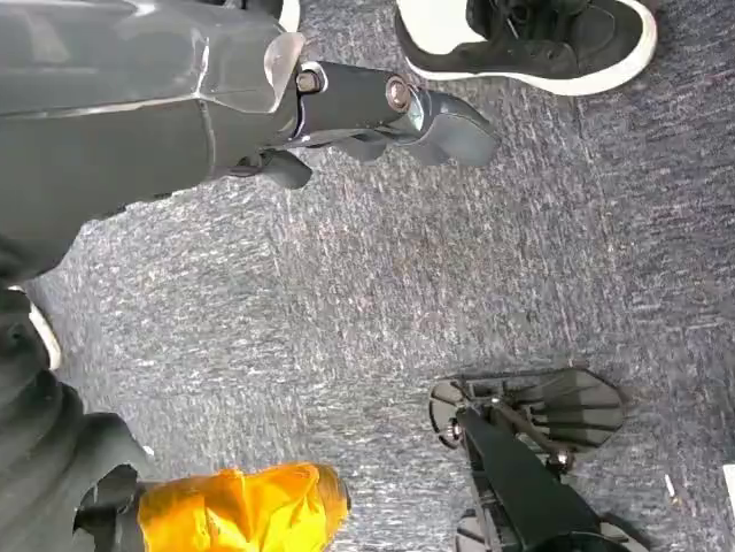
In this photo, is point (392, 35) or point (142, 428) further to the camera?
point (142, 428)

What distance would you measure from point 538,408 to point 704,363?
7.13 inches

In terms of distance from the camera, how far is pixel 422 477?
69.1 centimetres

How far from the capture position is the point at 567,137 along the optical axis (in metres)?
0.559

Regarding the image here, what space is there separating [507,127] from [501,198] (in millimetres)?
85

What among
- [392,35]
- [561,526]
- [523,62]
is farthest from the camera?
[392,35]

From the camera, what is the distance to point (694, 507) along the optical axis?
531mm

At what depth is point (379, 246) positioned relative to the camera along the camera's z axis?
690mm

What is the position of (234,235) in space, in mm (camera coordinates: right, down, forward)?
(-220, -68, 819)

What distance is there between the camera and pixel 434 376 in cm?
66.7

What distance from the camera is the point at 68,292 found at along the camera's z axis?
107.0cm

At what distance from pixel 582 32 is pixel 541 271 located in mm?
258

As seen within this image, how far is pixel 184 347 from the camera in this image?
35.66 inches

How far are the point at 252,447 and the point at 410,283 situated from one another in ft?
1.384

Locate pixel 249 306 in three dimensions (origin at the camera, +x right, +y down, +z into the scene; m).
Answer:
(-0.195, 0.050, 0.818)

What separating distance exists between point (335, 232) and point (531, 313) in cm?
29.7

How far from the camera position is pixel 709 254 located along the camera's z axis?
1.649ft

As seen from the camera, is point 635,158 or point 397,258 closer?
point 635,158

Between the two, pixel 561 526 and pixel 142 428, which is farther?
pixel 142 428

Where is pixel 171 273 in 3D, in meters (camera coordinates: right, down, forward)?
(-0.358, -0.005, 0.903)

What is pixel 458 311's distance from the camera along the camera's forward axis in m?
0.642

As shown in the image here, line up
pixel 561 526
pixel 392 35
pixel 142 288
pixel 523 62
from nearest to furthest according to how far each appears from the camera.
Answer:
pixel 561 526
pixel 523 62
pixel 392 35
pixel 142 288

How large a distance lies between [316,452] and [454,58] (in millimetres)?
598
